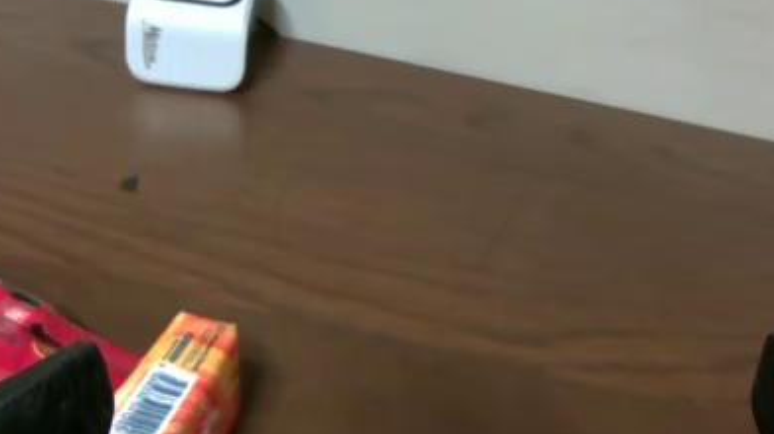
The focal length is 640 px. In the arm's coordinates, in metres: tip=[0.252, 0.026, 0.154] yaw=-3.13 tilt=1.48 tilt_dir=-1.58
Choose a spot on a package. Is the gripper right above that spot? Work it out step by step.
Package: pixel (176, 413)
Spot straight below the gripper: below the image
Gap right in the image ≈ -0.065 m
Gap up in the image ≈ 0.075 m
Image right, in the arm's axes = (cos(yaw), sin(yaw)) = (cos(-3.13), sin(-3.13)) = (-1.000, -0.012)
Image up, in the arm's axes = (-sin(yaw), cos(yaw)) = (0.012, -1.000)
Move = gap right * image right + gap up * image up = -0.065 * (-1.000, -0.012) + 0.075 * (0.012, -1.000) = (0.066, -0.074) m
New position = tip + move = (0.252, 0.026) + (0.066, -0.074) = (0.318, -0.048) m
Distance to move = sqrt(0.066^2 + (-0.074)^2) = 0.099 m
Lined up (within 0.02 m)? 0.099 >= 0.02, so no
